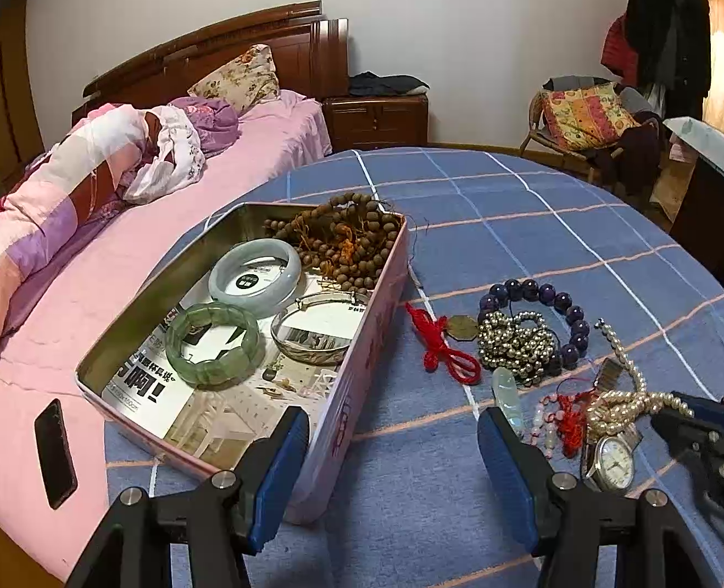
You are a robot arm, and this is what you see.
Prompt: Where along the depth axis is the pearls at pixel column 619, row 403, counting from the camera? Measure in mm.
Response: 142 mm

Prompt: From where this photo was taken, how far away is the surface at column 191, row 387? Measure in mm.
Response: 181 mm

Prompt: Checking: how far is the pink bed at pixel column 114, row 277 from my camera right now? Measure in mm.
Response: 549 mm

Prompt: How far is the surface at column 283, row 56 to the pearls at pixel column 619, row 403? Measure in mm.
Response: 1955 mm

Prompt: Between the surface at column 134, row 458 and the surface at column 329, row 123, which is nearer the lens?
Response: The surface at column 134, row 458

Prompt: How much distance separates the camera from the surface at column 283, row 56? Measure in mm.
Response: 1448 mm

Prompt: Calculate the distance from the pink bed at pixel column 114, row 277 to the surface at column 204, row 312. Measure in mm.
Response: 517 mm

